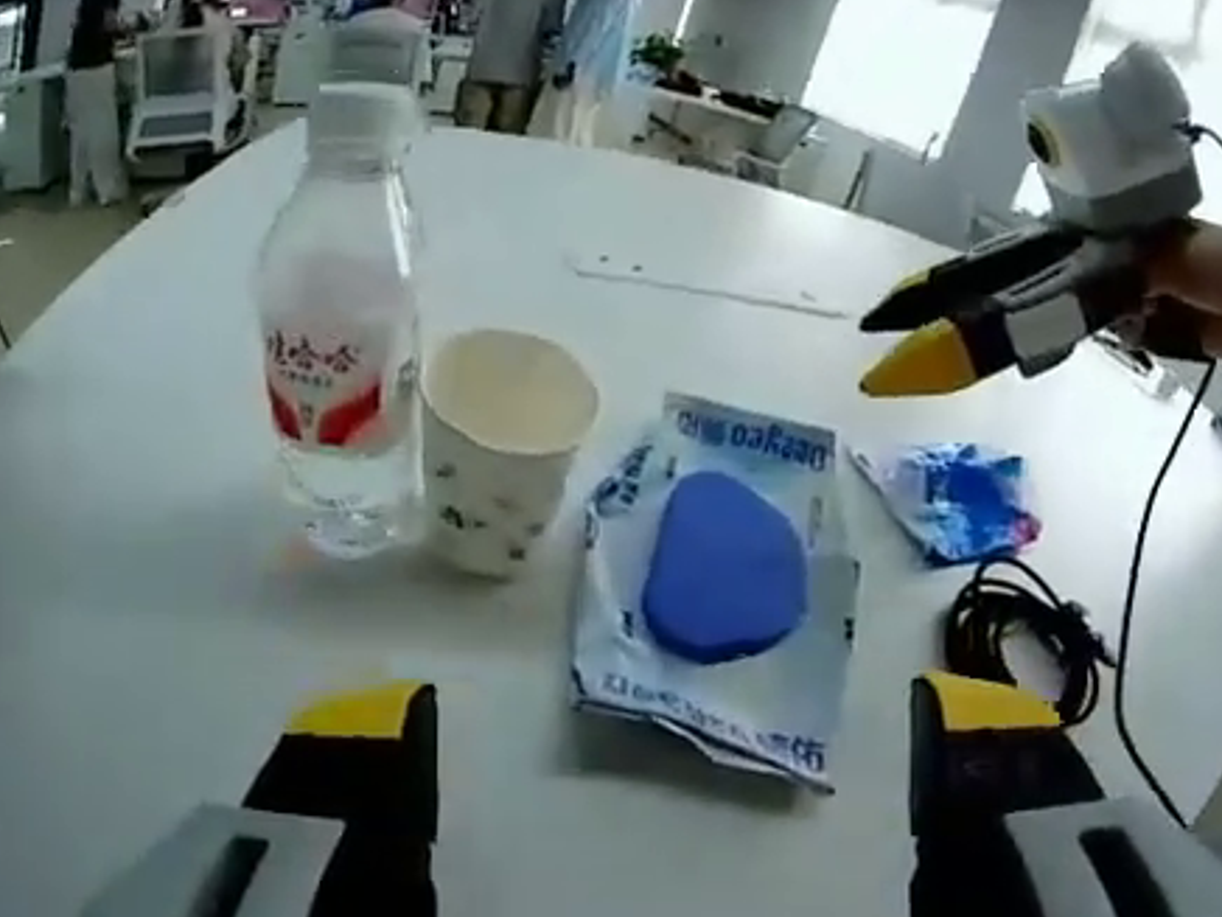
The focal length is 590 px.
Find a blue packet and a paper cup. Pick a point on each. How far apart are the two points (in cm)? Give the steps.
Blue packet: pixel (957, 494), depth ≈ 36.7 cm
Paper cup: pixel (508, 402), depth ≈ 23.5 cm
Gap across the image ≈ 26.5 cm
Depth gap = 36.7 - 23.5 = 13.2 cm
Total distance = √(gap across the image² + depth gap²) = √(26.5² + 13.2²) = 29.6 cm
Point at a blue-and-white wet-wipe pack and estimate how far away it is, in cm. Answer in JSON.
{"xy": [752, 677], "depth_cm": 22.1}
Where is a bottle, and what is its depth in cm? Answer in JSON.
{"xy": [334, 265], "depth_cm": 14.1}
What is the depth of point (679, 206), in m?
0.782
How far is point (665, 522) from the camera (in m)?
0.272
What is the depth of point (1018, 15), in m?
2.363
